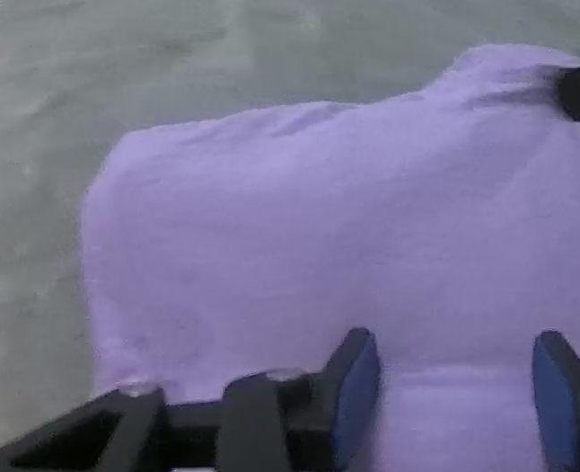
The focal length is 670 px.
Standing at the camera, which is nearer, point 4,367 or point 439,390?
point 439,390

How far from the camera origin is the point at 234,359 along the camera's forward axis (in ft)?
0.544

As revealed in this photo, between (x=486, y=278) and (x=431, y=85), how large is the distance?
0.338 feet

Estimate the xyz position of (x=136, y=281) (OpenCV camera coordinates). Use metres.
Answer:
(-0.042, 0.013, 0.180)

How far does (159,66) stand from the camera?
271mm

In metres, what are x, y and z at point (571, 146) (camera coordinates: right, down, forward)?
(0.090, -0.028, 0.201)

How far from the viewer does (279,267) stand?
181mm

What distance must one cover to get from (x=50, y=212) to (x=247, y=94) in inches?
3.42

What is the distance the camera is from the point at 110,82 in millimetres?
267

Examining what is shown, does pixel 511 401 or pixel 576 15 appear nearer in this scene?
pixel 511 401

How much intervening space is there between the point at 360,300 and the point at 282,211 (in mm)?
34

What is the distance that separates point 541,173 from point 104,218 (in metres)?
0.132

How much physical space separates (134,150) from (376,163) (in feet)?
0.247

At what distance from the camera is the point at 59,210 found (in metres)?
0.225

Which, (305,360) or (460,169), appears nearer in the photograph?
(305,360)

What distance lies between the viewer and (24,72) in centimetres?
27.7

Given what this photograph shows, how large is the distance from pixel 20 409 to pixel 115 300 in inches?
1.84

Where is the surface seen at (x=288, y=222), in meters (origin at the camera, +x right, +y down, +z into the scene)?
(0.000, -0.004, 0.188)

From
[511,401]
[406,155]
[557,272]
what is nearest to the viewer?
[511,401]

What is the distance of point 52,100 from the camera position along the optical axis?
0.262 meters

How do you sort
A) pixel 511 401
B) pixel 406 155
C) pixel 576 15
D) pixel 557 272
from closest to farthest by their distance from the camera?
1. pixel 511 401
2. pixel 557 272
3. pixel 406 155
4. pixel 576 15

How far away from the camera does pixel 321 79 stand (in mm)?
257

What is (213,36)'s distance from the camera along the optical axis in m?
0.281
